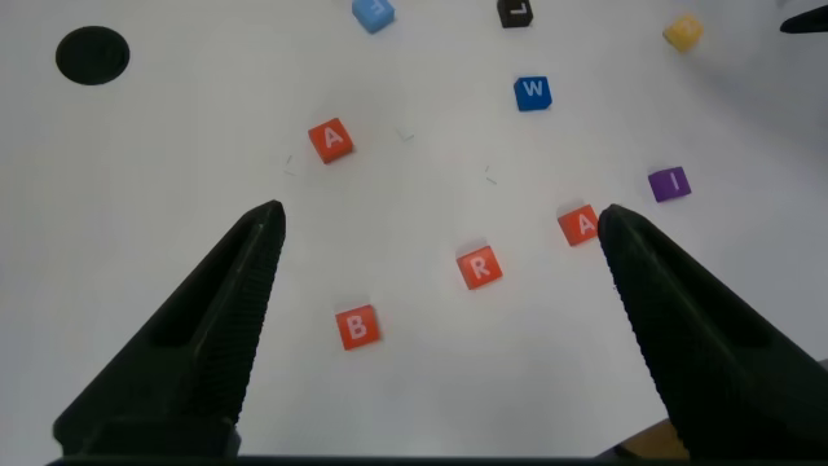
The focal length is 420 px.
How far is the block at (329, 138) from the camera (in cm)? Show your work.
Real span ≈ 3.2 cm
Edge pixels: (323, 124), (339, 157)
Span in the image = √((339 - 323)² + (157 - 124)²) = 37 px
Depth = focal length × real span / span in the image = 420 × 3.2 / 37 = 36.3 cm
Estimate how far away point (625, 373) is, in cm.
37.5
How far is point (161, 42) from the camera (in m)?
0.378
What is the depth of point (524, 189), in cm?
40.0
